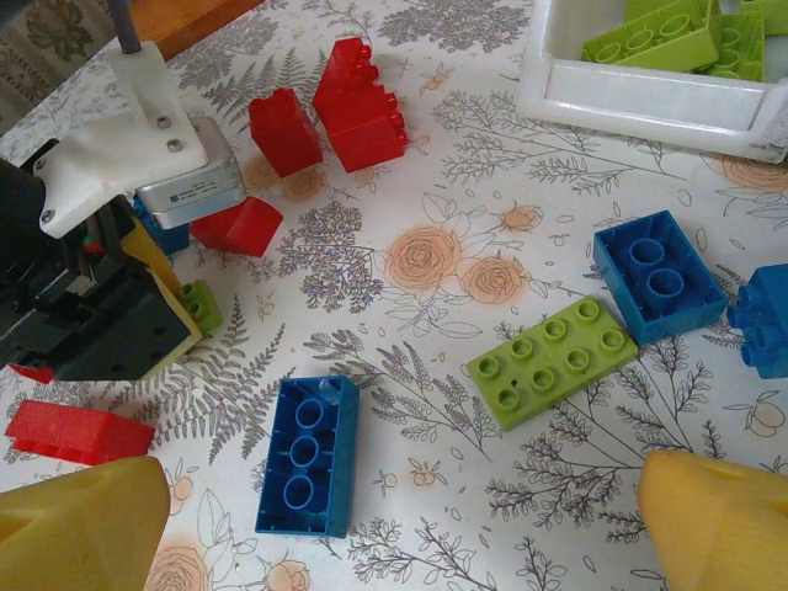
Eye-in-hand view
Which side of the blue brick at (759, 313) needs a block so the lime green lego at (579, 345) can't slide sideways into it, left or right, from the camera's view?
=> left
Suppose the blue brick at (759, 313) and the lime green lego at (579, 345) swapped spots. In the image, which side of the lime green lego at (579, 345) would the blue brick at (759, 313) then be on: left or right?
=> left
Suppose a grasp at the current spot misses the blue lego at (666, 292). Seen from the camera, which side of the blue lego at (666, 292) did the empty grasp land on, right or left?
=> left
